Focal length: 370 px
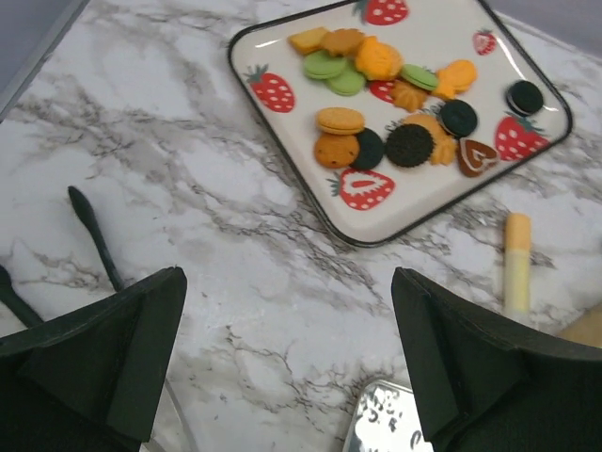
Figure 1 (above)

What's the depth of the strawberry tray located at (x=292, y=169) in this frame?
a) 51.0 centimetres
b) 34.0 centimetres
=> b)
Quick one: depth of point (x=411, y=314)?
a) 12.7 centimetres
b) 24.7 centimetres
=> a)
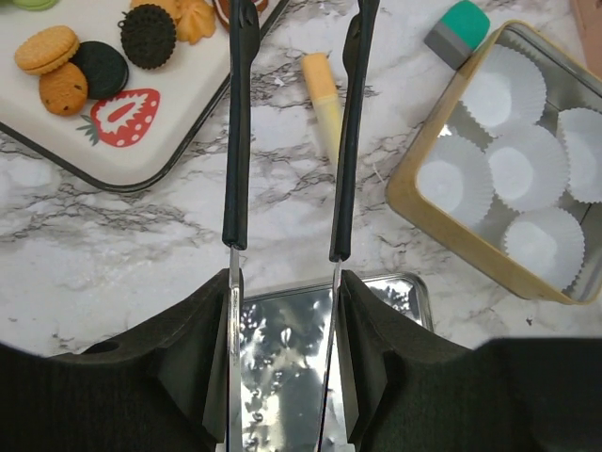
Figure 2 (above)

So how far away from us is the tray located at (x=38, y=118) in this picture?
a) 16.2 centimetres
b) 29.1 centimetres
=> b)
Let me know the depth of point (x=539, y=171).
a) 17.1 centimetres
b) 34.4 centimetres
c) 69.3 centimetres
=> b)
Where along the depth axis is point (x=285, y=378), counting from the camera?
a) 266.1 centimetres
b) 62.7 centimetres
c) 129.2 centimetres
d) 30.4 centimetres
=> d)
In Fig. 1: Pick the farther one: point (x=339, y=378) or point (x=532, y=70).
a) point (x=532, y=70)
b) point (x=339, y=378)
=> a)
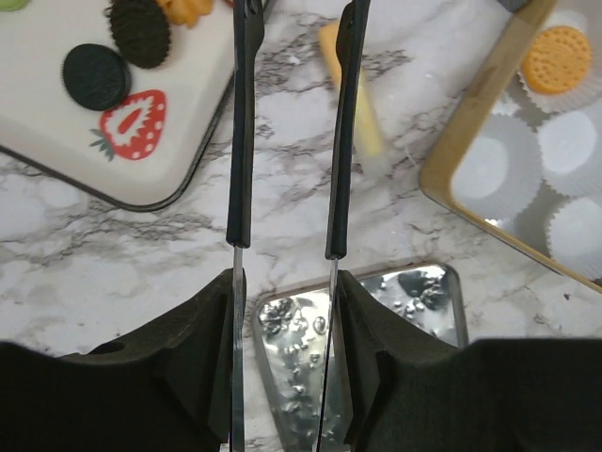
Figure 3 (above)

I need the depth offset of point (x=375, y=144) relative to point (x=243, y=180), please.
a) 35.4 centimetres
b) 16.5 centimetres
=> b)
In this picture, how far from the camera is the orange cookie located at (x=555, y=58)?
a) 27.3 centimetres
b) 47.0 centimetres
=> a)
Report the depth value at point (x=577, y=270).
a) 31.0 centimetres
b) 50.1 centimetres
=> a)
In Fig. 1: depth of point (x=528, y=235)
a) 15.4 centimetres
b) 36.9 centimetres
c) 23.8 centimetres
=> b)
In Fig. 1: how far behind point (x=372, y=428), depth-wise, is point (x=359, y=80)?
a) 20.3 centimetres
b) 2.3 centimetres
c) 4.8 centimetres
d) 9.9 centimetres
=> d)
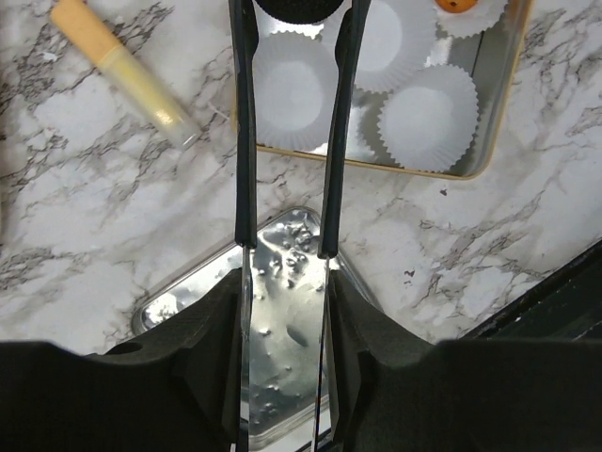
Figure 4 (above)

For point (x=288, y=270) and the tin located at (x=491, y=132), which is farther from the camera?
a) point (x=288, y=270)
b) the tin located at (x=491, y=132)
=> a)
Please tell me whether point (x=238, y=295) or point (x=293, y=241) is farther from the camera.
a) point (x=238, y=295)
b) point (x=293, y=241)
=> b)
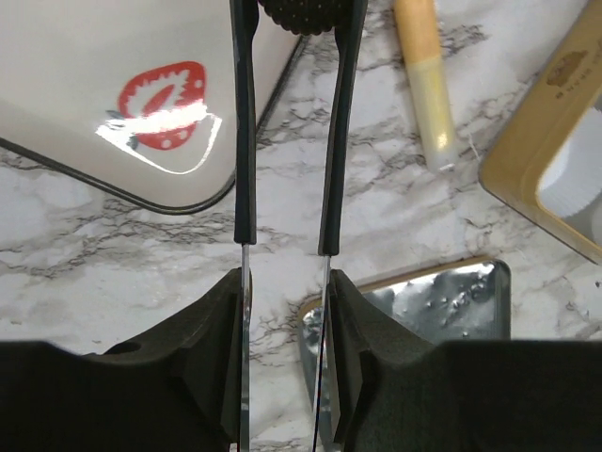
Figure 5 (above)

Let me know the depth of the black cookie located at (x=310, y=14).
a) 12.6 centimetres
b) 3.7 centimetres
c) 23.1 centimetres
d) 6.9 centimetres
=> a)
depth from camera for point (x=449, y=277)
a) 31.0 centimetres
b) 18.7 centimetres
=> a)
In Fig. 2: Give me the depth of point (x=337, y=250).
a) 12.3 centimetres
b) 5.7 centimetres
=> a)
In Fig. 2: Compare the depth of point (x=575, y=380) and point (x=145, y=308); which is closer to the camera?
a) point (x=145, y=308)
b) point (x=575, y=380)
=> b)
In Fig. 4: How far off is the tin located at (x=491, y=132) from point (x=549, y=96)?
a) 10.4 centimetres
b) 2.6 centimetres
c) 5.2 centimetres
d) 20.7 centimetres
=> a)
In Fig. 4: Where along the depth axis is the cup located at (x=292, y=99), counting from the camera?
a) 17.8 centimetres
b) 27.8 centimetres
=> b)
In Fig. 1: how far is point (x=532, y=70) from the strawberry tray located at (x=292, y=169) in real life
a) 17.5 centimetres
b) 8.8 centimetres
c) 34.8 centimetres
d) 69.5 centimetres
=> c)
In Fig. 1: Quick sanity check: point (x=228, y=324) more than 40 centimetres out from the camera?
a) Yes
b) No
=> b)
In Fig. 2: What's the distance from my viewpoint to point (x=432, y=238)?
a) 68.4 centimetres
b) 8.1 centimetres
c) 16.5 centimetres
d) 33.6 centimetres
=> d)
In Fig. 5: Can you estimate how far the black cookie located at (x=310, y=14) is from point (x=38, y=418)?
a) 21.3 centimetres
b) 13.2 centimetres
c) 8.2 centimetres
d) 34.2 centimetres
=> b)
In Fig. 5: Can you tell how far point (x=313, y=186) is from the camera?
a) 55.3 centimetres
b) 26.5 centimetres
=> b)
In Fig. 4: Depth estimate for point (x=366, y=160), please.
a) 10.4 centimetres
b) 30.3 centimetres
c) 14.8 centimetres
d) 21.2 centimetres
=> b)
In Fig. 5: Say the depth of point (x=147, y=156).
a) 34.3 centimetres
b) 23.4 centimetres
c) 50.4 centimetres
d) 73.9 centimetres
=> b)
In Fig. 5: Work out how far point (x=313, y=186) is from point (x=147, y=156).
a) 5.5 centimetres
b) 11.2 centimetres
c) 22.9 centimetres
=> b)
